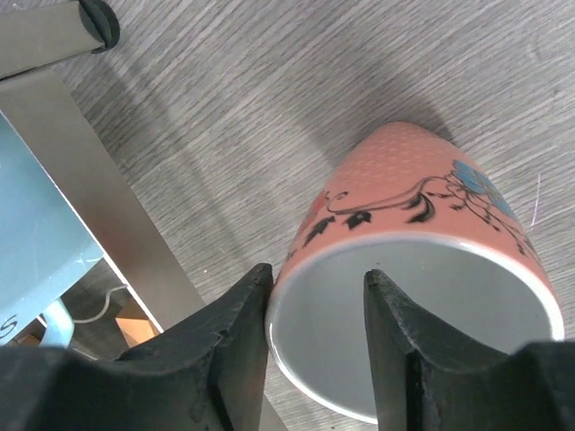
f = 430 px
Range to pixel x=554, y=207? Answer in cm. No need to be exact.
~19 centimetres
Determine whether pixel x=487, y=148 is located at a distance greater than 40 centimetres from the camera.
no
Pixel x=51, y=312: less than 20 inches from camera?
yes
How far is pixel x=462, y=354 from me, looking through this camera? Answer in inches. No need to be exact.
~3 inches
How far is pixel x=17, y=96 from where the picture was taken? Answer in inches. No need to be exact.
~6 inches
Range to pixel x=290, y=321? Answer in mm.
~134 millimetres
